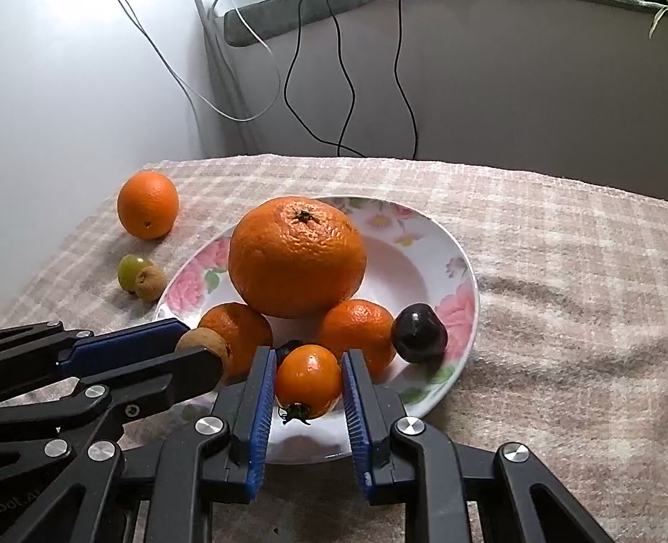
1. Give the depth of the spot at (370, 278) relative to the camera.
(1) 424 mm
(2) 211 mm
(3) 105 mm
(2) 211 mm
2. In this picture, how far from the camera is the spot at (393, 328)?
(1) 234 mm
(2) 148 mm
(3) 370 mm
(4) 94 mm
(2) 148 mm
3. How far is the spot at (303, 485) to the small orange tomato at pixel (307, 378)?
(1) 64 mm
(2) 35 mm
(3) 19 mm
(4) 10 mm
(1) 64 mm
4. What depth does the camera see the small orange tomato at pixel (307, 378) at?
(1) 415 mm
(2) 57 mm
(3) 110 mm
(4) 214 mm
(3) 110 mm
5. Tell me how far it is between the spot at (317, 464) and the spot at (163, 369).
(1) 81 mm
(2) 178 mm
(1) 81 mm
6. Between the spot at (317, 464) and the spot at (342, 374), which is at greater depth?
(1) the spot at (317, 464)
(2) the spot at (342, 374)
(1) the spot at (317, 464)
7. Check which of the spot at (439, 50) and the spot at (303, 485) is farther from the camera.
(1) the spot at (439, 50)
(2) the spot at (303, 485)
(1) the spot at (439, 50)
8. Along the viewing direction, how far away is the spot at (163, 369)?
(1) 50 mm
(2) 106 mm
(3) 226 mm
(4) 24 mm
(2) 106 mm
